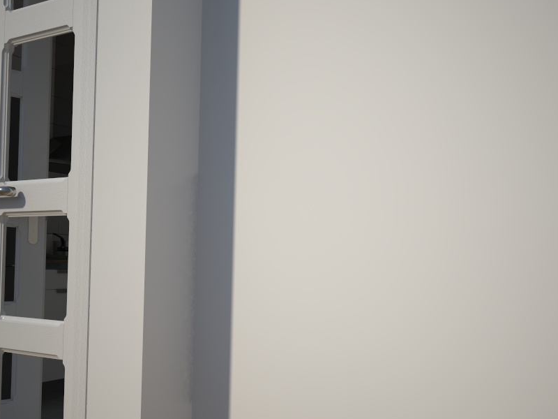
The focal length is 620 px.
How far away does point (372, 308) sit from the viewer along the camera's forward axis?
4.97ft

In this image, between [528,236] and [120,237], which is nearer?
[528,236]

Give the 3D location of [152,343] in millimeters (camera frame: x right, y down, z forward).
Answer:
(-340, 359, 1656)

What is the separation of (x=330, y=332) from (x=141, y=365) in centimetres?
50

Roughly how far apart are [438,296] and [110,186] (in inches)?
36.6

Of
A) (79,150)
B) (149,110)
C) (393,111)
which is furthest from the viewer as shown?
(79,150)

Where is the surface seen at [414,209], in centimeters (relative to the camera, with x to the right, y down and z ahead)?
(33, 0, 148)

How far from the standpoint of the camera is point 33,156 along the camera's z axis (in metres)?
2.80

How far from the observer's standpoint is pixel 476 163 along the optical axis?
1414 millimetres

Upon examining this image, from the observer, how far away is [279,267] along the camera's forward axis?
167cm

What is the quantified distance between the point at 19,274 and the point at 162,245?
1322 millimetres

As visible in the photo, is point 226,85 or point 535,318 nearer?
point 535,318

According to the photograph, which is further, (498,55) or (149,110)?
(149,110)

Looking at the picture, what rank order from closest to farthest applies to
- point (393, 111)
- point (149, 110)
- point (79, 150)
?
point (393, 111)
point (149, 110)
point (79, 150)

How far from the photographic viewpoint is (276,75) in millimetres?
1726

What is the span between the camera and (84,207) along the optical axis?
1777 millimetres

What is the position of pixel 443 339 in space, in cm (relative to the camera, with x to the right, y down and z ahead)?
(38, 30, 142)

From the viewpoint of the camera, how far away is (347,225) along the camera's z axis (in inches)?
61.9

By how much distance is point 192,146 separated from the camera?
1.83 meters

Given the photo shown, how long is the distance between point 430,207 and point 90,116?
38.8 inches

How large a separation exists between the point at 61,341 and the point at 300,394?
0.77 m

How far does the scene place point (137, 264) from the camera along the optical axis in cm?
166

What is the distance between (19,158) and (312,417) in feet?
6.15
